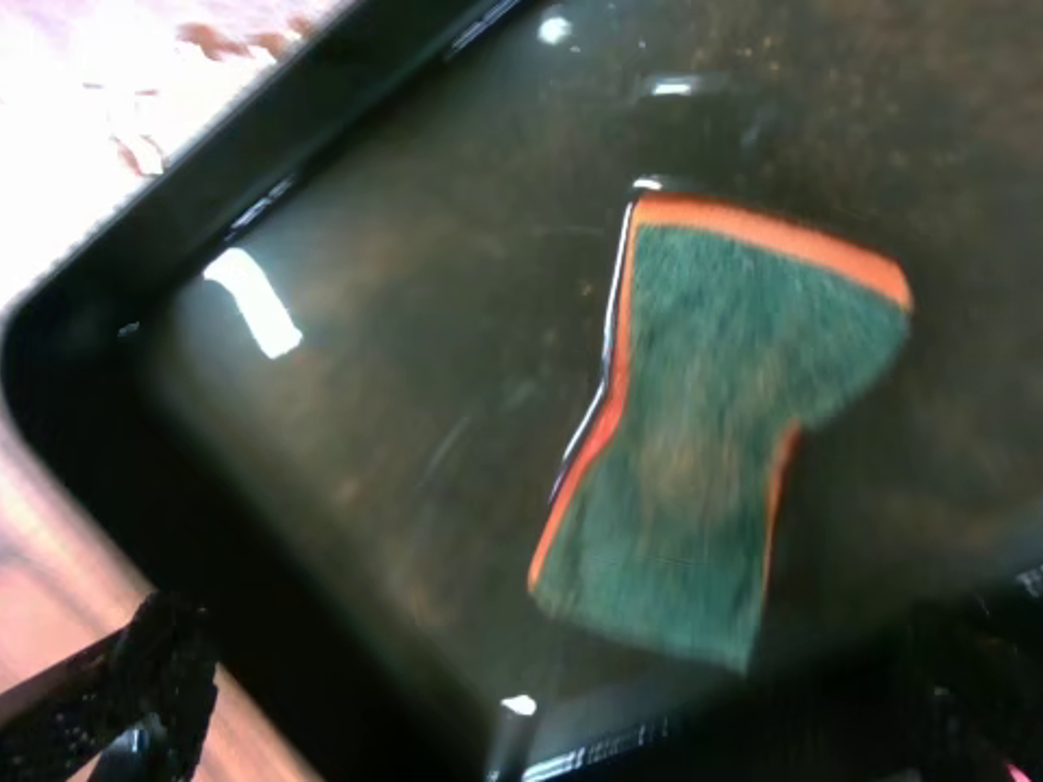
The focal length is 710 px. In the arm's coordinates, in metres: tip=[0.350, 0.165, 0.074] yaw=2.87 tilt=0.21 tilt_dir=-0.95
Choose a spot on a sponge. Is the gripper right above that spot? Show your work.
Sponge: pixel (757, 322)
Going straight down, the gripper lands at: (603, 429)
Gap right in the picture ≈ 0.030 m
Gap up in the picture ≈ 0.035 m
Picture right, in the arm's axes = (cos(yaw), sin(yaw)) = (cos(2.87), sin(2.87)) = (-0.963, 0.268)
Picture up, in the arm's axes = (-sin(yaw), cos(yaw)) = (-0.268, -0.963)
Move = gap right × picture right + gap up × picture up = 0.030 × (-0.963, 0.268) + 0.035 × (-0.268, -0.963) = (-0.038, -0.026) m
Goal = tip + move = (0.350, 0.165) + (-0.038, -0.026) = (0.312, 0.139) m
Distance to move = √((-0.038)² + (-0.026)²) = 0.046 m
Lined up (within 0.02 m)? 0.046 ≥ 0.02, so no
